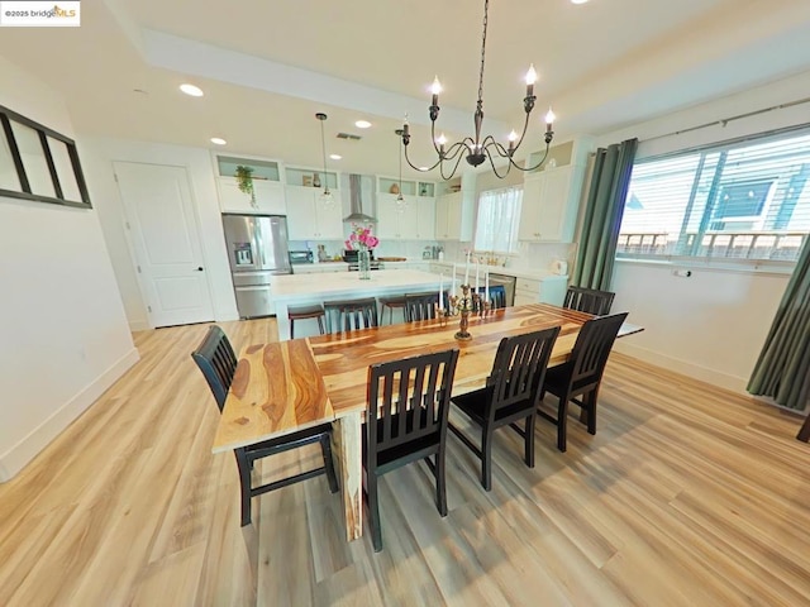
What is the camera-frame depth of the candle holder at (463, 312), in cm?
188.3
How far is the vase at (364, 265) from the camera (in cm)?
334.3
